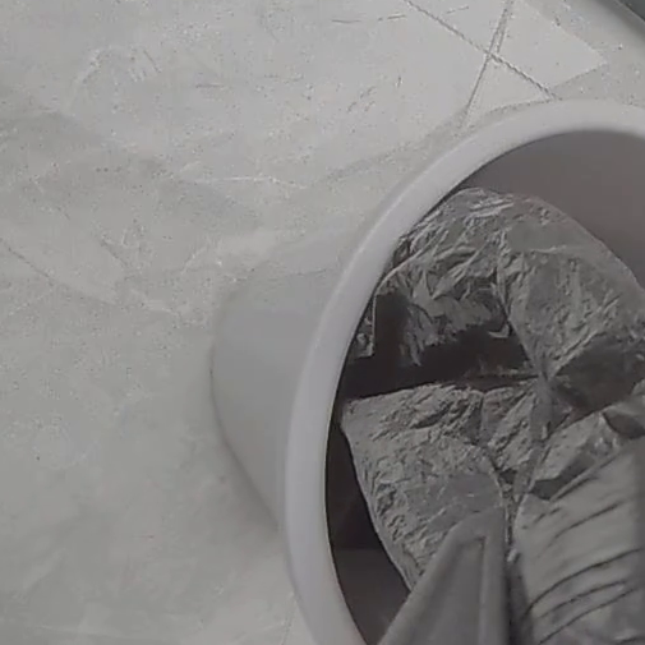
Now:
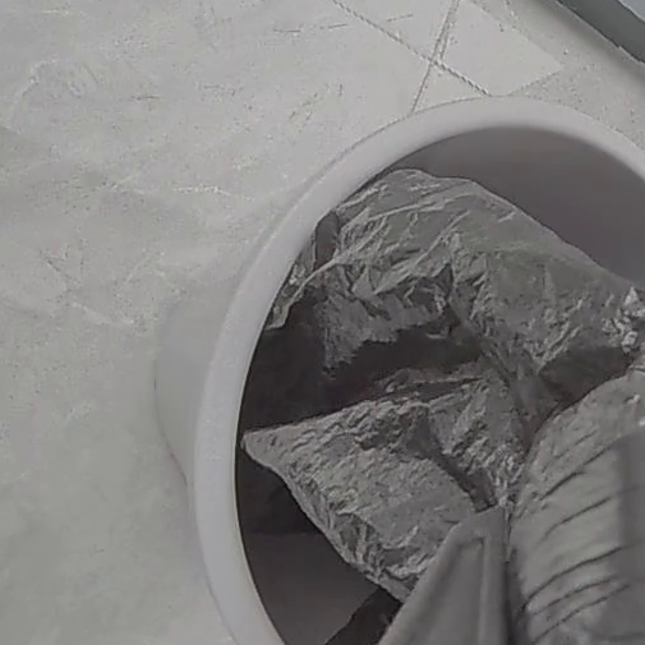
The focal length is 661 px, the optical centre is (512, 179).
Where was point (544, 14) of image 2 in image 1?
[599, 9]
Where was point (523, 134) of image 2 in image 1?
[606, 138]
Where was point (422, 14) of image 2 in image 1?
[479, 7]
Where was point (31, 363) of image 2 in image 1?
[87, 349]
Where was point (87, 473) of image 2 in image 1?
[141, 459]
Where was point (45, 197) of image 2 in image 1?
[104, 184]
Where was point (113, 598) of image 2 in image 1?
[162, 583]
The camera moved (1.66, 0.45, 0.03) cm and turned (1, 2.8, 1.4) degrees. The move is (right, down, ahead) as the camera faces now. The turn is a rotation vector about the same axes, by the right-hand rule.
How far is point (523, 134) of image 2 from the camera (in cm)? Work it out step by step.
Same point in image 1: (606, 138)
Lens distortion: small
Corrected for the turn = (606, 138) rotated by (-1, -2.8, -1.4) degrees = (572, 148)
Shift in x = 572 - 523 = 49 px
Pixels from centre = 572 - 512 = 60 px
Depth = (focal length · move right - pixels from centre · move ahead) / shift = (661 · 1.66 - 60 · 0.03) / 49 = (1097.26 - 1.8) / 49 = 1095.46 / 49 = 22.4 cm
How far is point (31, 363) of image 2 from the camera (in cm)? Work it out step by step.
Same point in image 1: (87, 349)
Lens distortion: too large to triangulate
Depth by eye ≈ 29.8 cm
